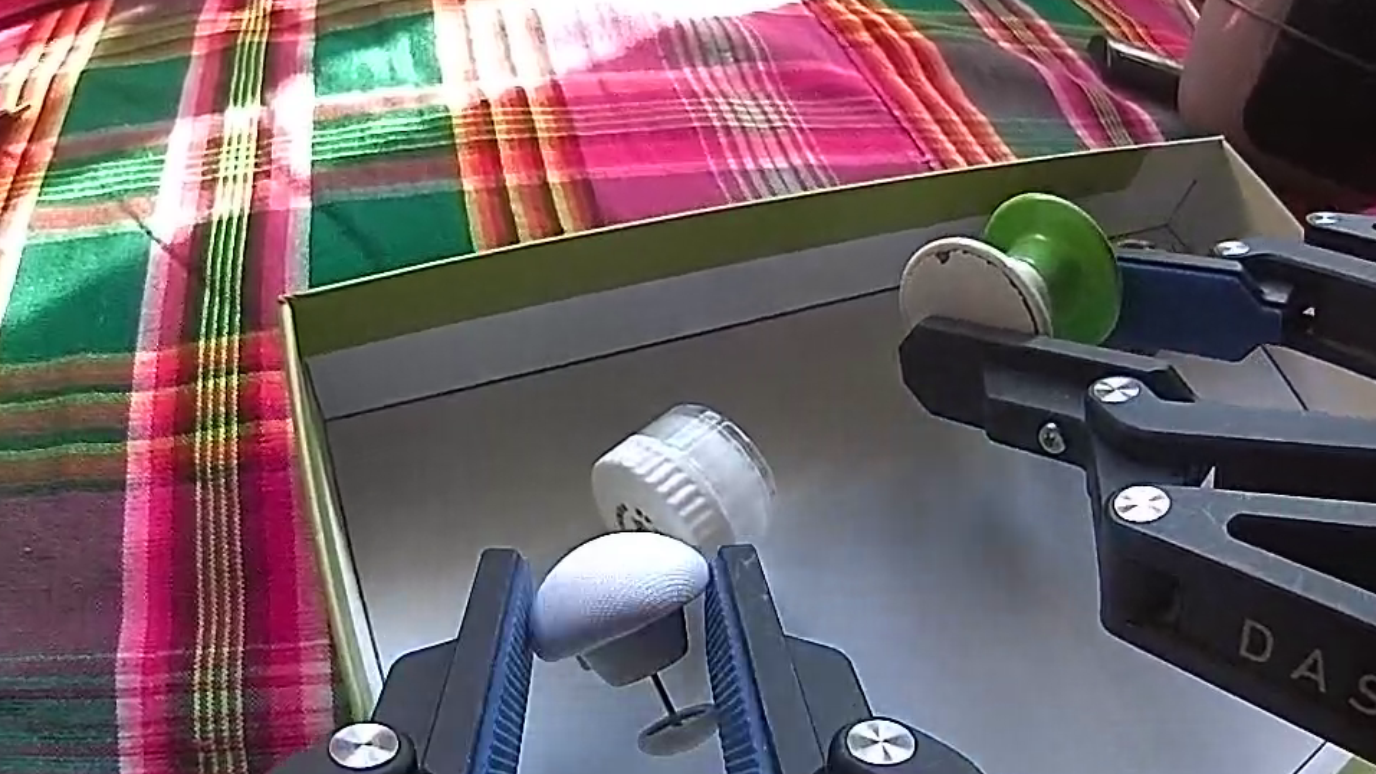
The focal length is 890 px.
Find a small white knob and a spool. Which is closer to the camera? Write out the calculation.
Small white knob: pixel (616, 596), depth ≈ 10.7 cm
Spool: pixel (1011, 279), depth ≈ 13.7 cm
Compare the depths: 10.7 < 13.7
Closer to the camera: small white knob
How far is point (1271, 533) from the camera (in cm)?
7.8
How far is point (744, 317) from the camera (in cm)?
18.1
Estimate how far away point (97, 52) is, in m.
0.230
